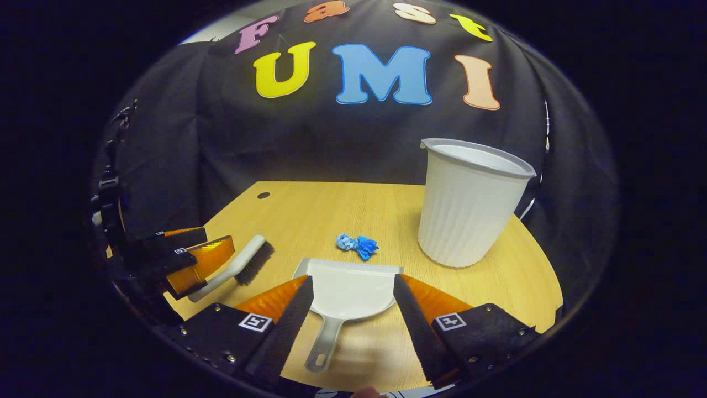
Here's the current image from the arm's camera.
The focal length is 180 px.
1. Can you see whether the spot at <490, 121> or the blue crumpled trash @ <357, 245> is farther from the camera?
The spot at <490, 121>, I'd say.
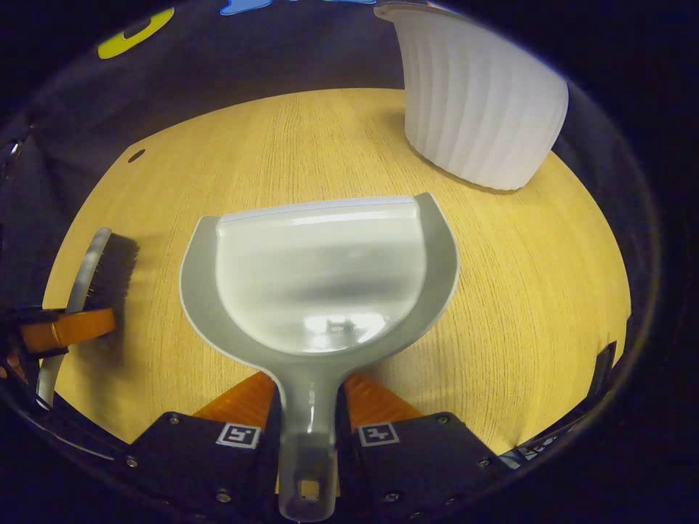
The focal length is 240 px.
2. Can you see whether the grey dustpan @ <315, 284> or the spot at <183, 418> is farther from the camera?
The grey dustpan @ <315, 284>, I'd say.
